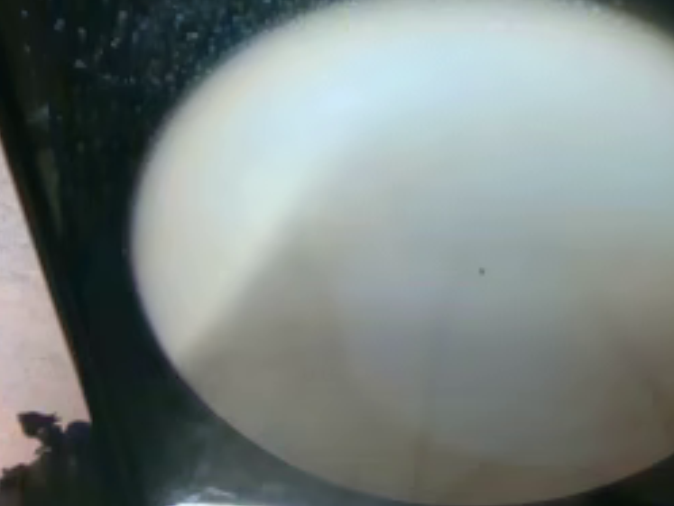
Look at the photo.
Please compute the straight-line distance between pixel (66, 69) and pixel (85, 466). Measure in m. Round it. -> 0.04 m
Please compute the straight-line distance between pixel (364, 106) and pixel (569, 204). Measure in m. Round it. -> 0.02 m
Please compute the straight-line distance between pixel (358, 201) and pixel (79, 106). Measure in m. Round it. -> 0.02 m
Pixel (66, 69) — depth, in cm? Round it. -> 7 cm
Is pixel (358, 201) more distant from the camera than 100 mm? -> no
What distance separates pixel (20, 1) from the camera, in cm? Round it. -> 6 cm
